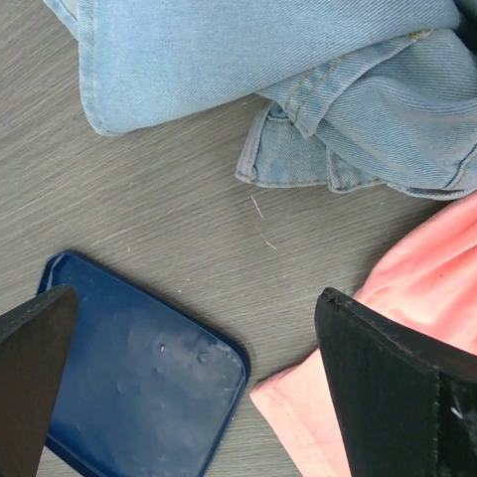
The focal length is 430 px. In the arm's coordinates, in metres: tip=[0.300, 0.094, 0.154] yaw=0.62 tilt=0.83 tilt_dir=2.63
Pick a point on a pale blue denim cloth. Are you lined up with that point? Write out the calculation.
Pale blue denim cloth: at (399, 111)
Going straight down, the gripper lands at: (288, 242)
Gap right in the picture ~ 0.062 m
Gap up in the picture ~ 0.068 m
Picture right, in the arm's axes = (cos(yaw), sin(yaw)) = (cos(0.62), sin(0.62)) = (0.814, 0.581)
Picture up, in the arm's axes = (-sin(yaw), cos(yaw)) = (-0.581, 0.814)
Move = gap right * picture right + gap up * picture up = 0.062 * (0.814, 0.581) + 0.068 * (-0.581, 0.814) = (0.011, 0.091) m
Target = tip + move = (0.300, 0.094) + (0.011, 0.091) = (0.311, 0.185) m
Length of the move = sqrt(0.011**2 + 0.091**2) = 0.092 m
Lined up (within 0.02 m)? 0.092 >= 0.02, so no
